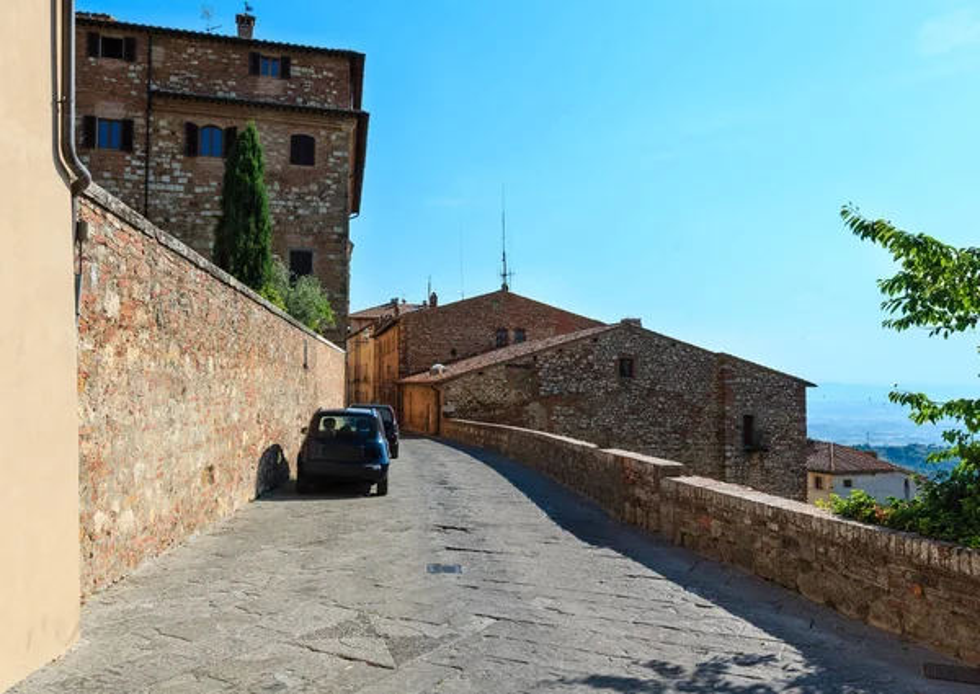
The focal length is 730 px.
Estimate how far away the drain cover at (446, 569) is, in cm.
647.3
